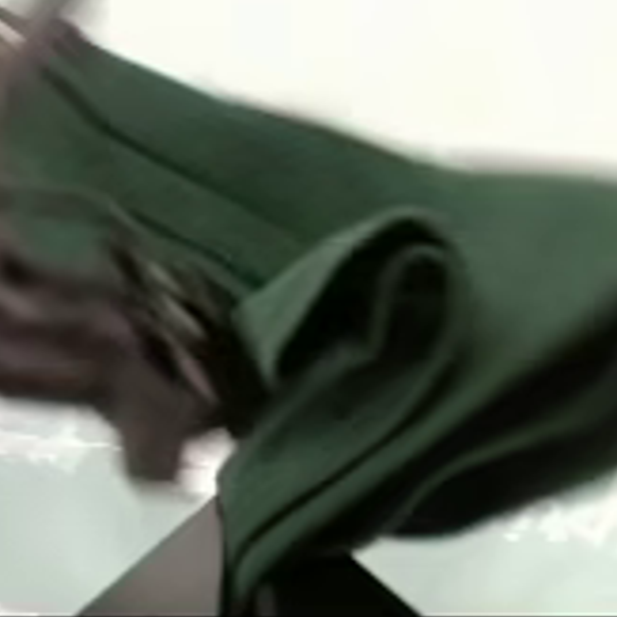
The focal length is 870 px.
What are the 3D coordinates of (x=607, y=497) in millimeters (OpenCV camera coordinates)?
(130, 83, 390)

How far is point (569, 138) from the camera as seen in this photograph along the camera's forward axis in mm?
402

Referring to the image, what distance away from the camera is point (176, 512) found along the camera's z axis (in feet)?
1.593

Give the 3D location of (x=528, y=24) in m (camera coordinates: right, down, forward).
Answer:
(0.100, -0.130, 0.414)

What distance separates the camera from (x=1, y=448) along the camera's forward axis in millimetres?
548

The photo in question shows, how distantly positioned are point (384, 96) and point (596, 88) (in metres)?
0.099

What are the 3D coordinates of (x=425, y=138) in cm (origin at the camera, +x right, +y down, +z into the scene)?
(5.6, -8.3, 43.2)

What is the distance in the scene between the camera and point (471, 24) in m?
0.426

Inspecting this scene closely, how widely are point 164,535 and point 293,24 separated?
290mm

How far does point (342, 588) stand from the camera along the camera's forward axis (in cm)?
14.1

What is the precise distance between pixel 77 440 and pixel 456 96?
0.969 feet

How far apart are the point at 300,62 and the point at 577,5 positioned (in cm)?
13.6

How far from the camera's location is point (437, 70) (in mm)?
431

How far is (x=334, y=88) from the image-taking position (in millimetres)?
454

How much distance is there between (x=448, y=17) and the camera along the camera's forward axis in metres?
0.431

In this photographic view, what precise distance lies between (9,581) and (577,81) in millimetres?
433

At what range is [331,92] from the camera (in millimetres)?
455

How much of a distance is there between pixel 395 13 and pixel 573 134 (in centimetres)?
11.0
